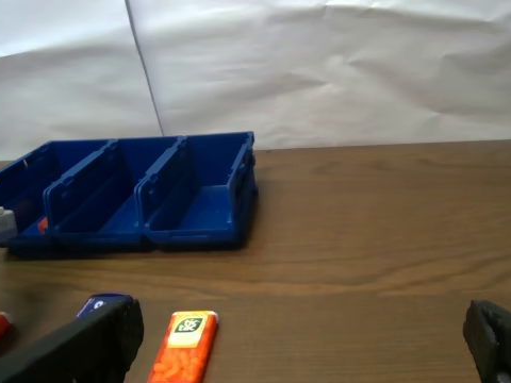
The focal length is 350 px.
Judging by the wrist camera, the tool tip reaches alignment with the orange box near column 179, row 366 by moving down.
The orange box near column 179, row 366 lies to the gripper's left.
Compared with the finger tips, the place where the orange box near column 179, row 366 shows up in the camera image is lower.
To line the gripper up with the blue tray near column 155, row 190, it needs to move 0.17 m left.
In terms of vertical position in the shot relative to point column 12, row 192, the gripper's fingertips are further down.
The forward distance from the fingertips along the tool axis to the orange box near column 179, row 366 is 0.09 m.
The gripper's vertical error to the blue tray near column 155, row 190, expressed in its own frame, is 0.10 m down.
